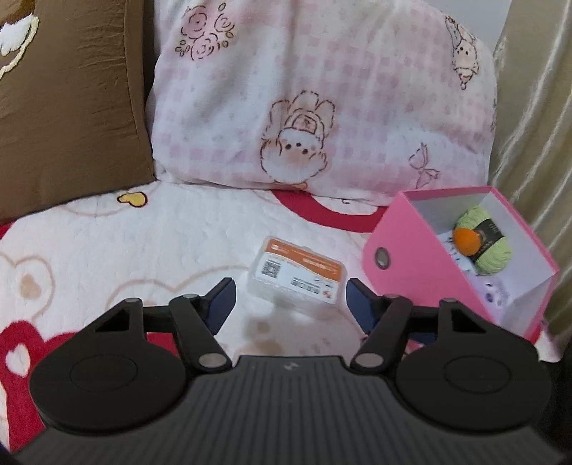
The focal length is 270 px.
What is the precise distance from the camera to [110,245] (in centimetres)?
23.3

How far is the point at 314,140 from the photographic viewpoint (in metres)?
0.335

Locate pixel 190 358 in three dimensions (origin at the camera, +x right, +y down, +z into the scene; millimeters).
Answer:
(-26, 37, 61)

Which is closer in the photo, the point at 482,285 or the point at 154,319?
the point at 154,319

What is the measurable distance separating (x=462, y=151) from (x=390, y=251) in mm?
289

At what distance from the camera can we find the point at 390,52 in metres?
0.301

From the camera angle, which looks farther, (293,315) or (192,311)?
(293,315)

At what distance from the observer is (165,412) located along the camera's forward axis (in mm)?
41

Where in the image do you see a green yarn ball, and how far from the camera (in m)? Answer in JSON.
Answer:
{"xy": [488, 247], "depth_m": 0.329}

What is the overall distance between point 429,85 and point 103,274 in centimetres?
49.4

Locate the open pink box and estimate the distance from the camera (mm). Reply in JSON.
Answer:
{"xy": [422, 265], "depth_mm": 230}

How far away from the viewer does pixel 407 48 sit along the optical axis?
0.302 meters

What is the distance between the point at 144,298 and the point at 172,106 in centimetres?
21.7

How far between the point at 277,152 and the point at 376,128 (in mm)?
150

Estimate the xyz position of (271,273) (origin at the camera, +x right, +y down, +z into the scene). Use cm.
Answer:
(-1.6, 4.9, 24.3)

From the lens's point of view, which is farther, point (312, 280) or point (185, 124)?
point (185, 124)

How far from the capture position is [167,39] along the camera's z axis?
24.2cm

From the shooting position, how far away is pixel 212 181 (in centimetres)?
32.7

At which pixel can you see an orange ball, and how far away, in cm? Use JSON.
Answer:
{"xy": [467, 240], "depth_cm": 33.3}

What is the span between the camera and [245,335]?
22.4 cm
